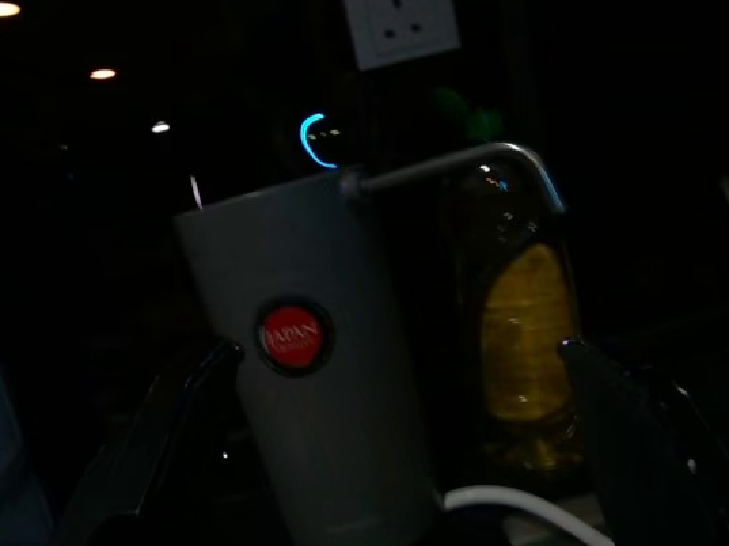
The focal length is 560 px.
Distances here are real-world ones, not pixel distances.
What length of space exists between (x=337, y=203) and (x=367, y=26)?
0.178 metres

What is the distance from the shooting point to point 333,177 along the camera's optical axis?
30.2cm

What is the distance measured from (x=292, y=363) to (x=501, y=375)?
0.589ft

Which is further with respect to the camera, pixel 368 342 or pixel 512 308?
pixel 512 308

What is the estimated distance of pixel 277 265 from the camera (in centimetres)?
29.8

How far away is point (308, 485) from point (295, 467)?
1.4 cm

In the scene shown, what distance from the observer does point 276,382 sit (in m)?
0.312

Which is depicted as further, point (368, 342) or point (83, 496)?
point (368, 342)

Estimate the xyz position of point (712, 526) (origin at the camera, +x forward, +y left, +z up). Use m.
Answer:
(0.063, -0.040, -0.029)

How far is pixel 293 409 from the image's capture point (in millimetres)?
316

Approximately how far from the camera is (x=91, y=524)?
62 mm

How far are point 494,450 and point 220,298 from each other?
0.797ft

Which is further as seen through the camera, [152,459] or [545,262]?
[545,262]

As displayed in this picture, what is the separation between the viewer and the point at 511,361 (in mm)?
409

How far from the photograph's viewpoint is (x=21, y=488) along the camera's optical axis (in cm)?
33.6

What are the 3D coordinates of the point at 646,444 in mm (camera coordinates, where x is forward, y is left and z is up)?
(78, -40, -24)

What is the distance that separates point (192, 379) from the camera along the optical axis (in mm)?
84

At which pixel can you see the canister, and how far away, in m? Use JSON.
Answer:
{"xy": [310, 404], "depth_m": 0.314}
